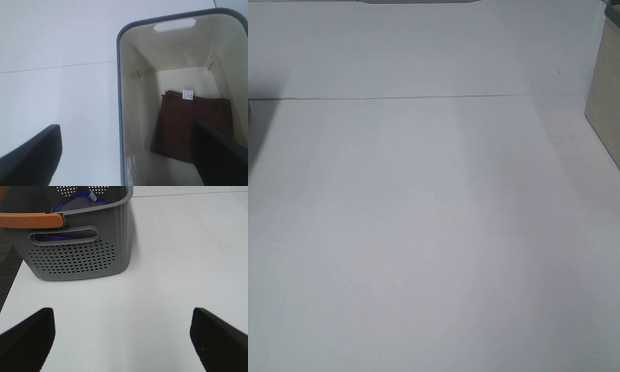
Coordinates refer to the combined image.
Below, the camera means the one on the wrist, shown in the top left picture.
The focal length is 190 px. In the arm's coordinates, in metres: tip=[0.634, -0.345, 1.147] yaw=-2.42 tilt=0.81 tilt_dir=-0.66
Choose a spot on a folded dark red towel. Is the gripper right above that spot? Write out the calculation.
Folded dark red towel: at (186, 124)
Spot straight below the gripper: (151, 165)
Gap right in the image ≈ 0.094 m
Gap up in the image ≈ 0.095 m
Image right, in the arm's axes = (cos(yaw), sin(yaw)) = (cos(-2.42), sin(-2.42)) = (-0.751, -0.661)
Image up, in the arm's axes = (-sin(yaw), cos(yaw)) = (0.661, -0.751)
Move = gap right · image right + gap up · image up = 0.094 · (-0.751, -0.661) + 0.095 · (0.661, -0.751) = (-0.008, -0.133) m
Target = tip + move = (0.634, -0.345) + (-0.008, -0.133) = (0.626, -0.478) m
Distance to move = √((-0.008)² + (-0.133)²) = 0.133 m
Lined up (within 0.02 m)? 0.133 ≥ 0.02, so no
